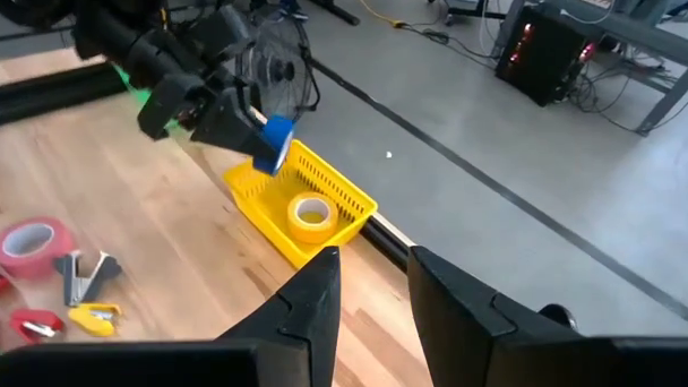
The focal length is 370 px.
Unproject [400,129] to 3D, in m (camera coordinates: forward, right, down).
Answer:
(2.133, 0.326, -0.372)

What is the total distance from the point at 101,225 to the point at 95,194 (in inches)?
2.11

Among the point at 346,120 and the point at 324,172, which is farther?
the point at 346,120

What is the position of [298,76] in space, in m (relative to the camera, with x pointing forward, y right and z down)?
(1.837, -0.229, -0.588)

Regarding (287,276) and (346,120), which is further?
(346,120)

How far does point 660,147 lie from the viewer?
2.372 metres

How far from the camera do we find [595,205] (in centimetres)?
189.6

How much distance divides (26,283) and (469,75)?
285.2 cm

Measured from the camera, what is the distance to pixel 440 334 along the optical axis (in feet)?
0.258

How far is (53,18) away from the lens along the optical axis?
299 mm

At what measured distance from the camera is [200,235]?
42.6cm

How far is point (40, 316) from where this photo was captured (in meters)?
0.325

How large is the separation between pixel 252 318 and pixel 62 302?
397 mm

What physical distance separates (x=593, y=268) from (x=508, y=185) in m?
0.550

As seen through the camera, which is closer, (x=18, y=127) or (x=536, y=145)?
(x=18, y=127)

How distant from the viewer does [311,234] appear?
0.421 metres

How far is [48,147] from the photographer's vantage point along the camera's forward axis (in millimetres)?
489
